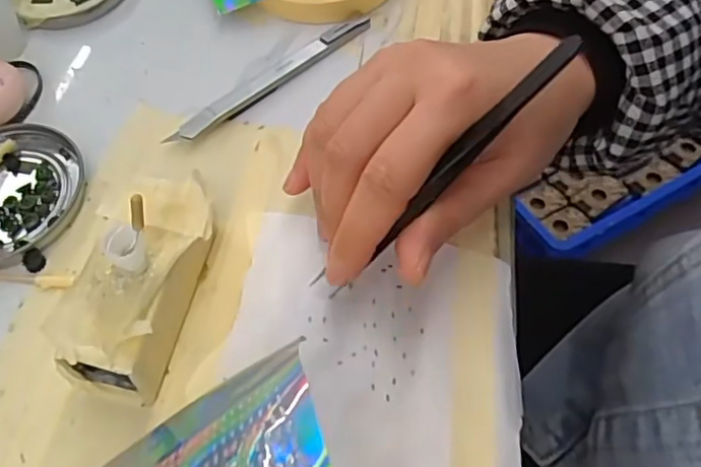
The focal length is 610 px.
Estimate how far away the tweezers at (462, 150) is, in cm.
21.5
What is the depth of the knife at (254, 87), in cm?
32.4
